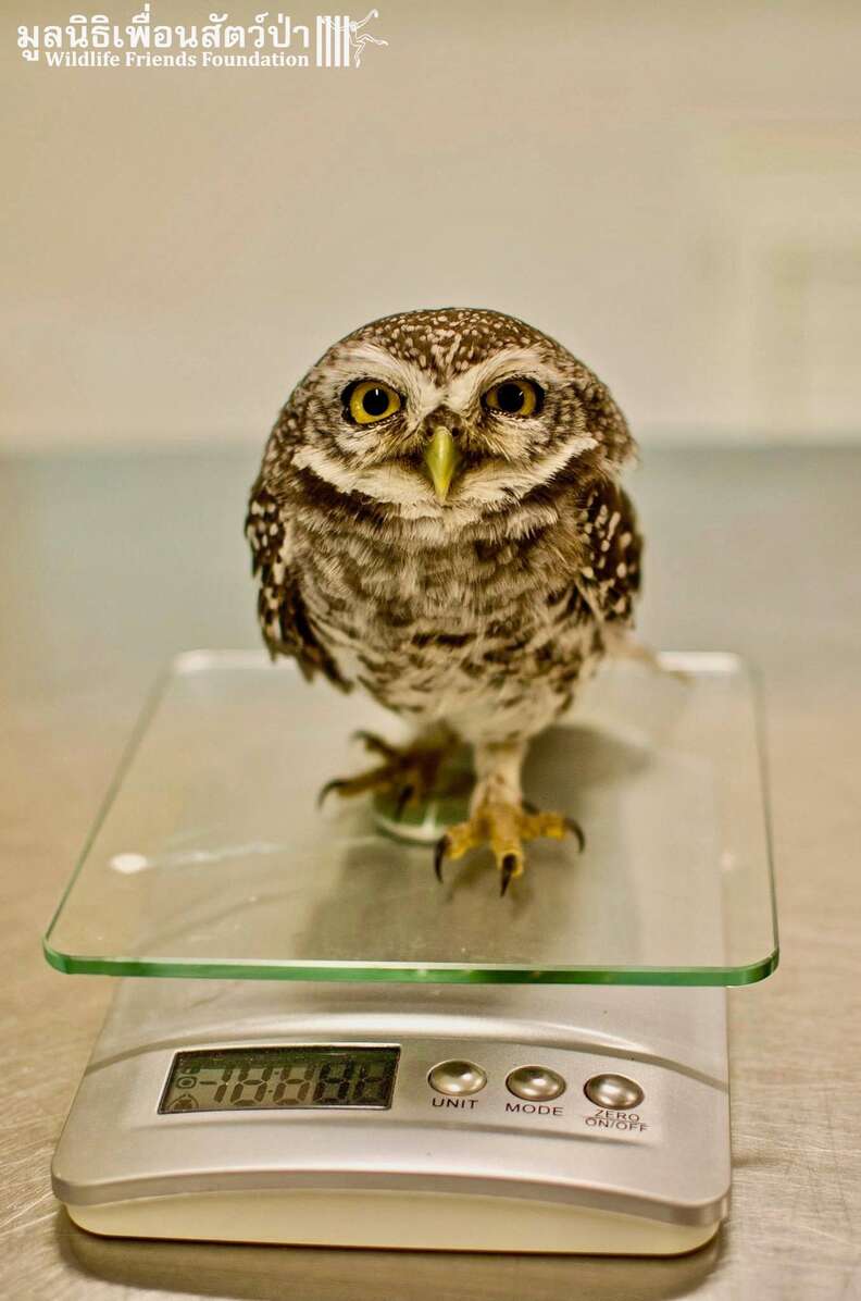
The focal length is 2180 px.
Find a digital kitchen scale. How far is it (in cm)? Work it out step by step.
Position in the image: (415, 980)
Edge pixels: (108, 1016), (774, 933)
Apparent span = sqrt((774 - 108)^2 + (1016 - 933)^2) = 671 px
Physical span: about 14.8 cm
Distance = focal length * physical span / apparent span = 2180 * 14.8 / 671 = 48.1 cm
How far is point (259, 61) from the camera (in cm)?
48.1
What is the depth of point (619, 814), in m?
0.558
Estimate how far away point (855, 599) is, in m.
0.710
